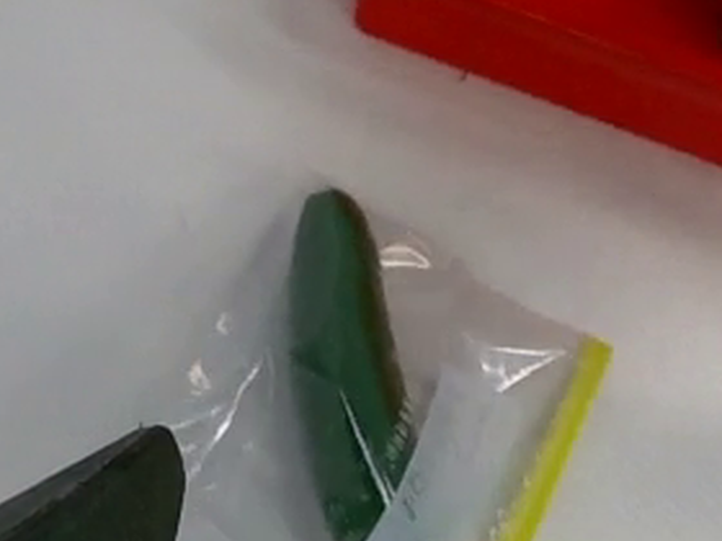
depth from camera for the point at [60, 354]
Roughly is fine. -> Estimated at 16 in.
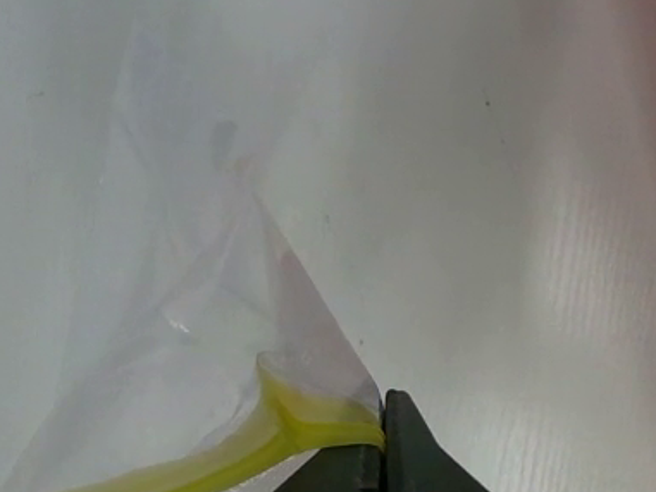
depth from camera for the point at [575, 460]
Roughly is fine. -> Estimated at 10 in.
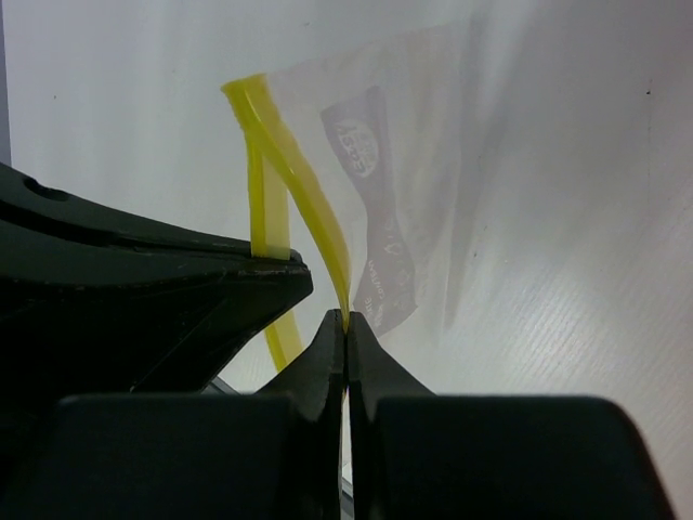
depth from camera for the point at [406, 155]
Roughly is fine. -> Estimated at 10 in.
